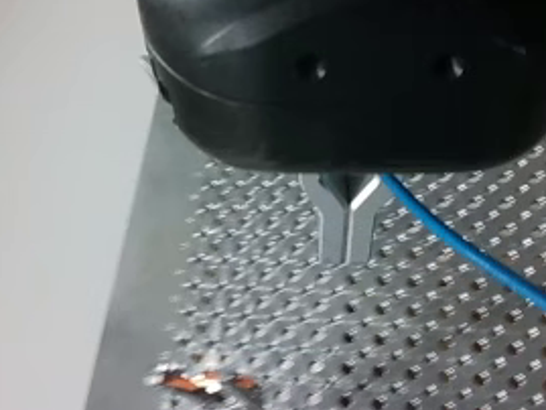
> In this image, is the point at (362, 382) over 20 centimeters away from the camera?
yes
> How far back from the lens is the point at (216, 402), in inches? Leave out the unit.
15.6
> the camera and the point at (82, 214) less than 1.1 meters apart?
yes
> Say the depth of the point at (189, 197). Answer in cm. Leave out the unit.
46.4
